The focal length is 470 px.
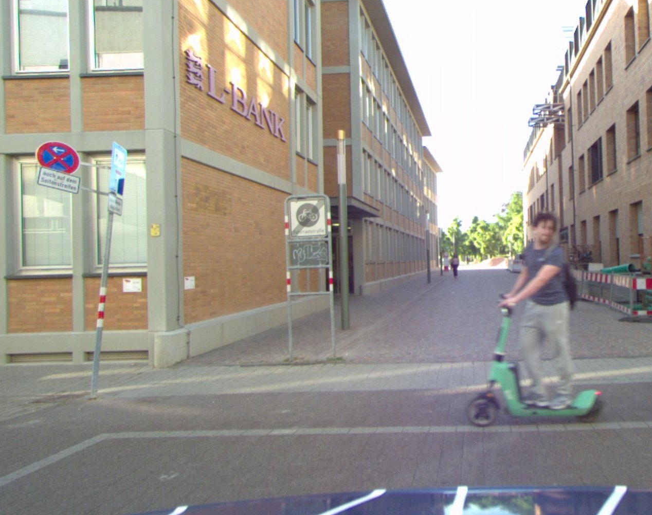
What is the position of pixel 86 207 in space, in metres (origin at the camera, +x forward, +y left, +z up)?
(8.70, 3.48, 0.79)

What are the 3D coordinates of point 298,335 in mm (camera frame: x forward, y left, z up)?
(11147, 452, -1761)

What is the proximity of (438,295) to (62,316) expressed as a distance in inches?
540

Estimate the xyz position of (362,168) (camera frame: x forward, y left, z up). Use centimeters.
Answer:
(2087, -180, 388)

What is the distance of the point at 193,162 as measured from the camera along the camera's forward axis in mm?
9349

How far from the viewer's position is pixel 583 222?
24.3 metres

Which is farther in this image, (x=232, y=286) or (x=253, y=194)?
(x=253, y=194)

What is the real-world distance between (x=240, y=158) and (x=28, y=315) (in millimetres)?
4554

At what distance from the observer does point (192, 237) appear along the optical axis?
9291 millimetres

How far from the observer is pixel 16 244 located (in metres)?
9.33

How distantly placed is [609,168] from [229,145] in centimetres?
1689

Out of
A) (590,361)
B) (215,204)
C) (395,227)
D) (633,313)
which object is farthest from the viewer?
(395,227)

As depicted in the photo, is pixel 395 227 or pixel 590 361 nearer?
pixel 590 361

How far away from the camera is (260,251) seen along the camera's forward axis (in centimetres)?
1191

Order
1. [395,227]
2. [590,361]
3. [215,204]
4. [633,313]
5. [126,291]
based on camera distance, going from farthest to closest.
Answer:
[395,227], [633,313], [215,204], [126,291], [590,361]

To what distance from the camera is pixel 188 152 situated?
9210 mm

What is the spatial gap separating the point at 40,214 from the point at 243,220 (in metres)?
3.35

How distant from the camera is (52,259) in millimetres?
9225

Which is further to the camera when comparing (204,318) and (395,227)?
(395,227)

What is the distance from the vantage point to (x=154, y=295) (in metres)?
8.42

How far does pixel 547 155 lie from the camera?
116 ft

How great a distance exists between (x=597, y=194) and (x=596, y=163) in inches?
76.5

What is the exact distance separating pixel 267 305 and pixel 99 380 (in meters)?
4.25
